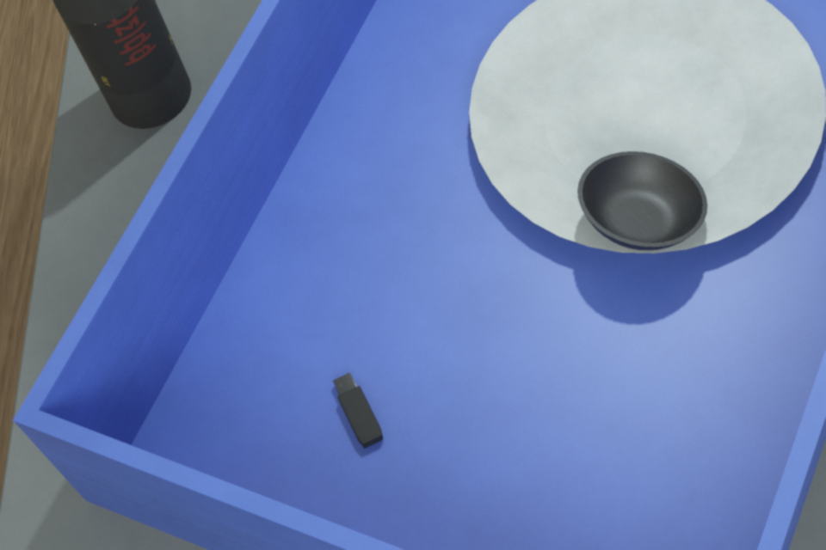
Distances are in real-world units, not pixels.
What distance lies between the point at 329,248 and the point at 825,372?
347 mm

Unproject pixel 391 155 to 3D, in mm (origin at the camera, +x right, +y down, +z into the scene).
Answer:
(-14, -80, 997)

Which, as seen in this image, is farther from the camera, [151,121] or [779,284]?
[151,121]

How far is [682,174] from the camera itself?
36.51 inches

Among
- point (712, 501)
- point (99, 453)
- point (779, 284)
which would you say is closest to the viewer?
point (99, 453)

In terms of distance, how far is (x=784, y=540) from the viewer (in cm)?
71.1

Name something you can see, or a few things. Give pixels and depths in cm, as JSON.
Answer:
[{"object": "plug", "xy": [358, 411], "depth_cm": 89.7}]

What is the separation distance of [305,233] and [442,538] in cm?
23.3

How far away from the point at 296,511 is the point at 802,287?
35.3 centimetres

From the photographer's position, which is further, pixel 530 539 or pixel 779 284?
pixel 779 284

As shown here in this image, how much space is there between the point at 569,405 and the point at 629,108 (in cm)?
21.8

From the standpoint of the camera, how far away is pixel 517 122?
3.229 feet

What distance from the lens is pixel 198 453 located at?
0.907 metres

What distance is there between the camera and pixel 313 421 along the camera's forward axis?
0.907m

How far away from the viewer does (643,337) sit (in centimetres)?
90.5

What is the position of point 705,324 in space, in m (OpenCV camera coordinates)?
(0.179, 0.030, 0.903)

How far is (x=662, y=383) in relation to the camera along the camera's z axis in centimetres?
88.7

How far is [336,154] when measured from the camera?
3.295 ft
